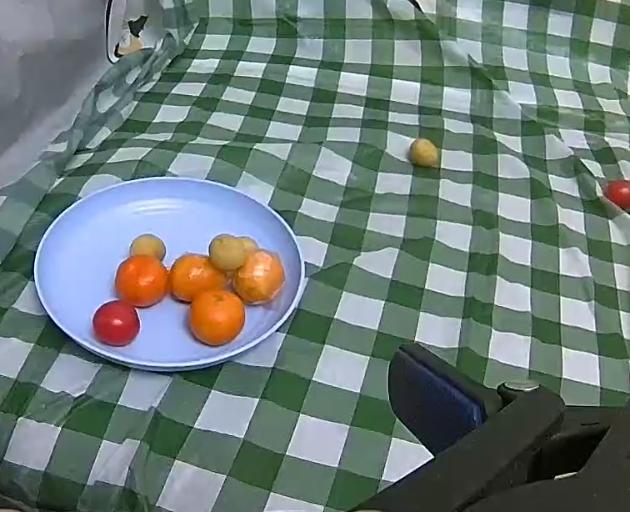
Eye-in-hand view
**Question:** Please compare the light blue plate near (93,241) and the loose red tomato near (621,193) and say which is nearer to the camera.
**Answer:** the light blue plate

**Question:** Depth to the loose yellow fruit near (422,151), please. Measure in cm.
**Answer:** about 60 cm

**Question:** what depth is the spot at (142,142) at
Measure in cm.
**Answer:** about 56 cm

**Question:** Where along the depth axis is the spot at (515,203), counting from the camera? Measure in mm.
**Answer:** about 579 mm

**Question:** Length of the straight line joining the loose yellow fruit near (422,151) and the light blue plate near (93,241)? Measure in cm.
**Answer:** about 32 cm

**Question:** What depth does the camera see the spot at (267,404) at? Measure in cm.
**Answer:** about 39 cm

